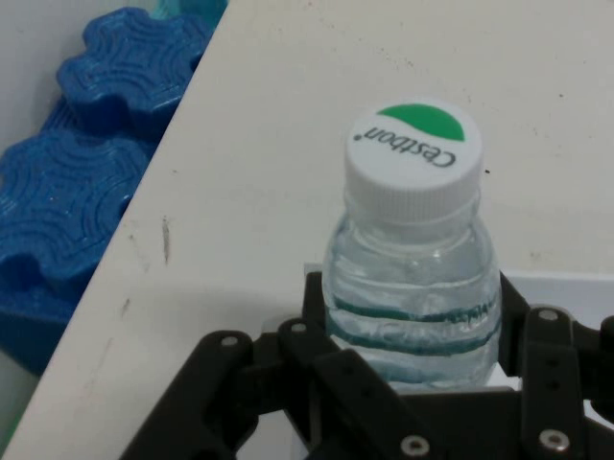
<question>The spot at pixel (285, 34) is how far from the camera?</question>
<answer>46.0 cm</answer>
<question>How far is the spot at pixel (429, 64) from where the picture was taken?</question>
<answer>43.5 cm</answer>
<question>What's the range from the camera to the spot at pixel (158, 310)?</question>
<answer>32.4 cm</answer>
